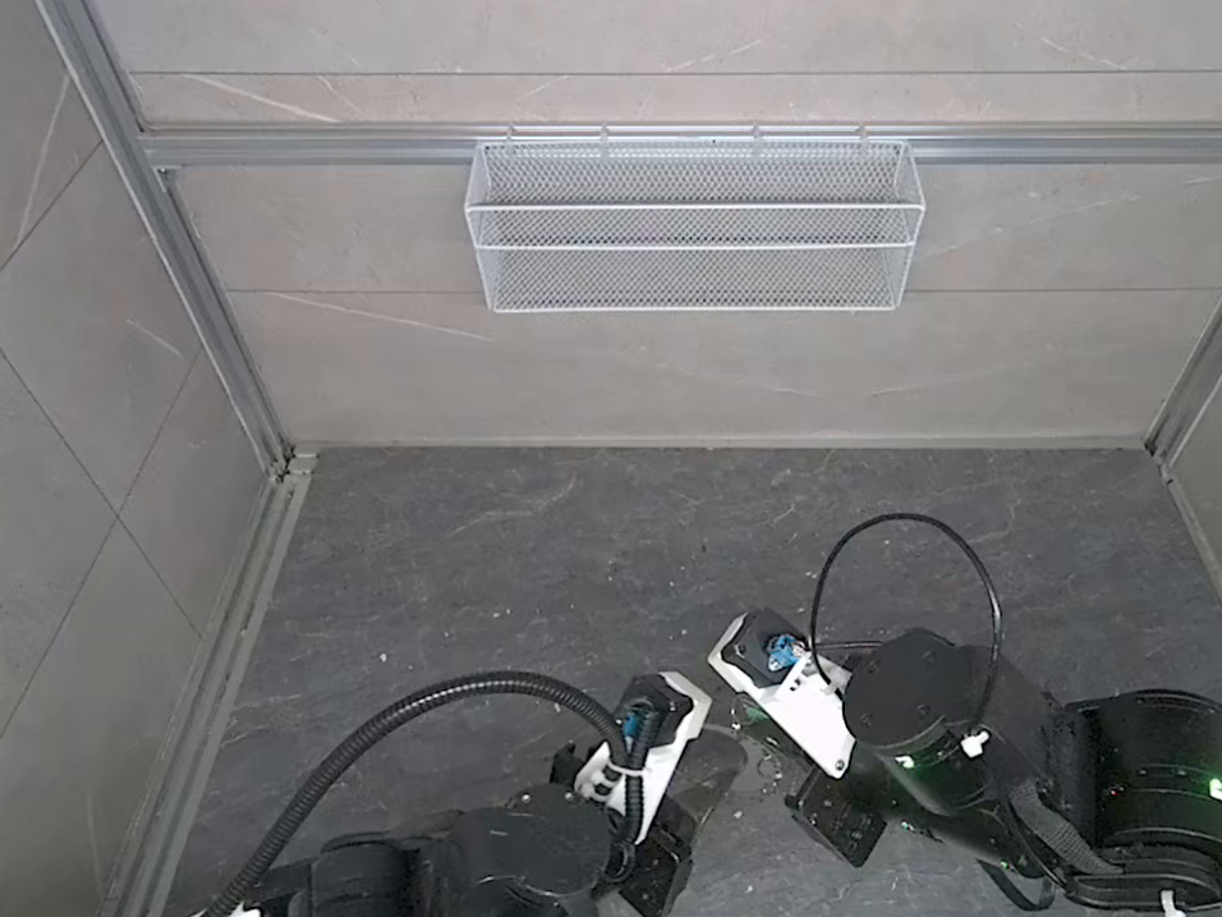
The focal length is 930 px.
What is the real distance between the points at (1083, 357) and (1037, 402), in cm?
7.7
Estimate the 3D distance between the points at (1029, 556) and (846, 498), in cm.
22.9
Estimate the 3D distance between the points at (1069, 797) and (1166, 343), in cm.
93.6
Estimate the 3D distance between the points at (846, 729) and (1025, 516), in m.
0.845
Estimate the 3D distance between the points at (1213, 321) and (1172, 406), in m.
0.133
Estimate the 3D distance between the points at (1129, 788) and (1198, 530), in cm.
97.5
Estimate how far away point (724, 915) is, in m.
0.856
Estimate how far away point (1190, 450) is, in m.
1.247
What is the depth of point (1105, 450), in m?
1.264
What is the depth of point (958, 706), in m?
0.371
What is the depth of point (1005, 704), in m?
0.367
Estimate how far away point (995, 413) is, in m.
1.249
